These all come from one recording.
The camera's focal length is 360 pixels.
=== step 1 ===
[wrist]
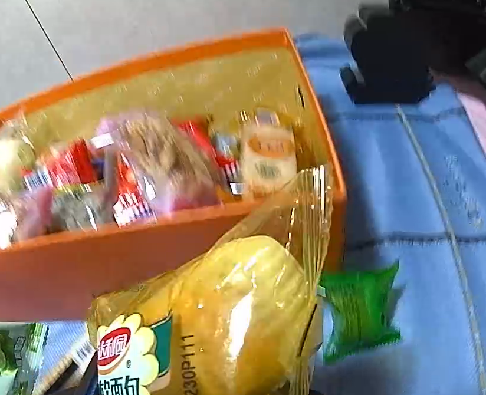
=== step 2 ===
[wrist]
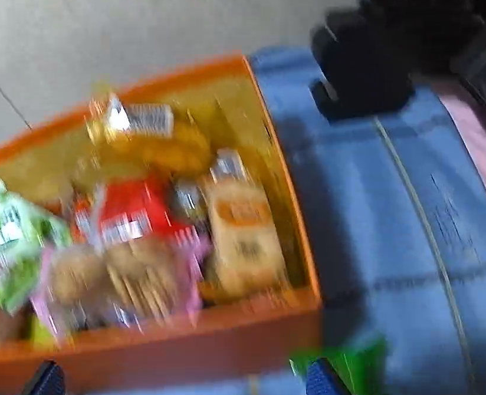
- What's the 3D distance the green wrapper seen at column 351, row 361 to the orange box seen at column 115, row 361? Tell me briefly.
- ~12.8 cm
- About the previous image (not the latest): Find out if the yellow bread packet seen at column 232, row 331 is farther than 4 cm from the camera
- yes
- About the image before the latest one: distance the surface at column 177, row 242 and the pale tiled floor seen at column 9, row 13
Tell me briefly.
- Roughly 45.1 cm.
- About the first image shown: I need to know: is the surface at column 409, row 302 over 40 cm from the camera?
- no
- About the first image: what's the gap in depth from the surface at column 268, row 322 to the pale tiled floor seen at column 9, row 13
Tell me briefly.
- Roughly 31.6 cm.
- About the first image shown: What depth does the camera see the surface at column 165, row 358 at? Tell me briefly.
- 7.1 cm, roughly.
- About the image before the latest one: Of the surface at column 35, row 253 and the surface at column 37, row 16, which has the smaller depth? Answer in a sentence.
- The surface at column 35, row 253 is nearer the lens.
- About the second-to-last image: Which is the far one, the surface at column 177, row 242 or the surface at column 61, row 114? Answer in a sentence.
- The surface at column 61, row 114 is more distant.
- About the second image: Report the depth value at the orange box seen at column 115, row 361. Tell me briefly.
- Close to 16.0 cm.
